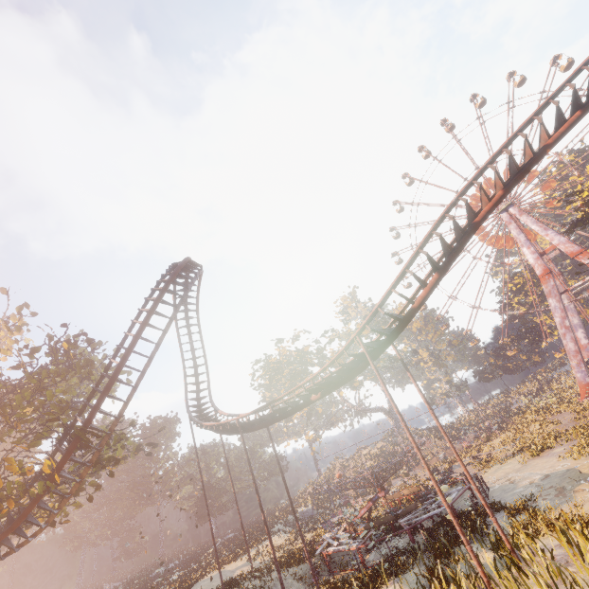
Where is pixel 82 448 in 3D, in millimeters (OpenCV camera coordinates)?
(-11913, 8676, 16968)

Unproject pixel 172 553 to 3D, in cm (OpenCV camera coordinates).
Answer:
(-2321, 4942, 5746)

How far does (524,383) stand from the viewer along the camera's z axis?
236 ft

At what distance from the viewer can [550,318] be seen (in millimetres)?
50257

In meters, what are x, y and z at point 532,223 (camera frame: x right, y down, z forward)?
(34.39, -10.14, 43.95)

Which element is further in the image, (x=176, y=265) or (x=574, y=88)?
(x=176, y=265)

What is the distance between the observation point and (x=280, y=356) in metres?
50.6

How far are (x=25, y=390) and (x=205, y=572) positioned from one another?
81.9 ft

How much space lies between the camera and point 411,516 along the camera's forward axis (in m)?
18.2

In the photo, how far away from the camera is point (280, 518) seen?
44290 millimetres

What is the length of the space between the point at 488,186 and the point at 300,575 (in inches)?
2242

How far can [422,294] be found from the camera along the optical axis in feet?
41.5

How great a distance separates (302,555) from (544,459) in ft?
61.3

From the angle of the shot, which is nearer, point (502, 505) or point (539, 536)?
point (539, 536)

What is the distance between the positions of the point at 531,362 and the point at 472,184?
63.4 m

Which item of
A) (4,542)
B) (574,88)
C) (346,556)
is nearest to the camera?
(574,88)

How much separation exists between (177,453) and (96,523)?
31.5 meters

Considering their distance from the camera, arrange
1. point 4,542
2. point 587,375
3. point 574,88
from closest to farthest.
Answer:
1. point 574,88
2. point 4,542
3. point 587,375

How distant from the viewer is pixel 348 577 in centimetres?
1763

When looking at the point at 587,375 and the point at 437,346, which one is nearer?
the point at 587,375

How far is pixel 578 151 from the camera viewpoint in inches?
2448

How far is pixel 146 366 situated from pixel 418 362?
5014 cm

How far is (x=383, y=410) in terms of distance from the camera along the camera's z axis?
5772 centimetres
